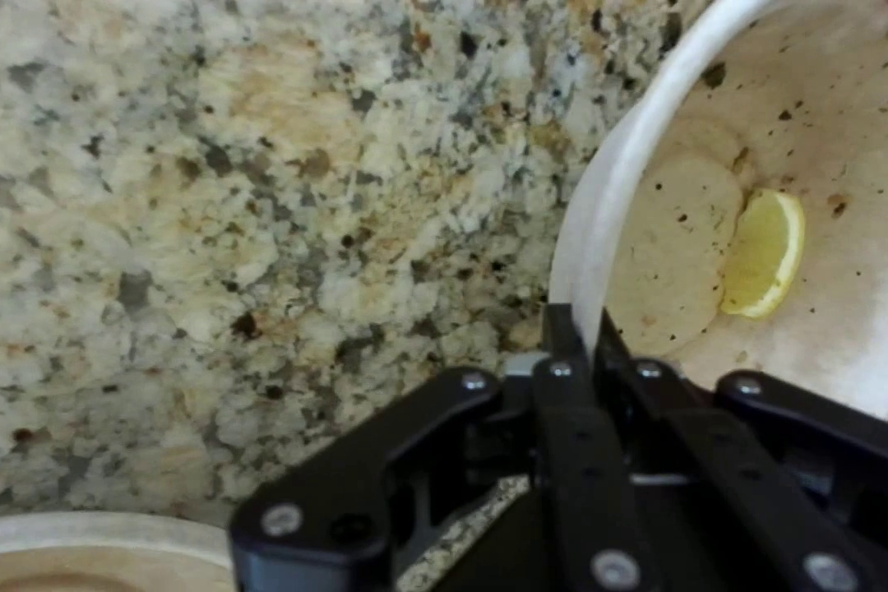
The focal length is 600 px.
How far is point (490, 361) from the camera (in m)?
0.27
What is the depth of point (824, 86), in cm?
21.1
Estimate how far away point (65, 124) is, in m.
0.17
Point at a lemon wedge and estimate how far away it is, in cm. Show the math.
Position in the image: (764, 256)
Edge pixels: (746, 316), (783, 193)
Apparent size = sqrt((783 - 746)^2 + (316 - 193)^2) = 128 px
Real size: about 5.2 cm
Depth = focal length * real size / apparent size = 600 * 5.2 / 128 = 24.4 cm
